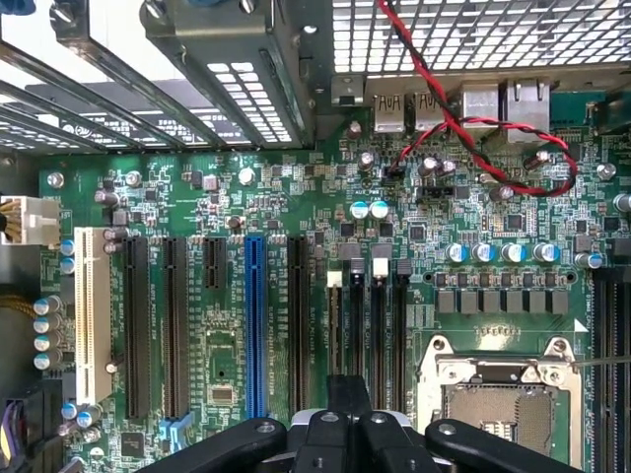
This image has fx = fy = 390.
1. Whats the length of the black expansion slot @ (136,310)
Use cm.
~9 cm.
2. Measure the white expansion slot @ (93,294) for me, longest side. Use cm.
~8 cm.
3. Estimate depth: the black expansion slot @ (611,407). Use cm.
~18 cm.
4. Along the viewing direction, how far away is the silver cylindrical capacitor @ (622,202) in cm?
~18 cm.
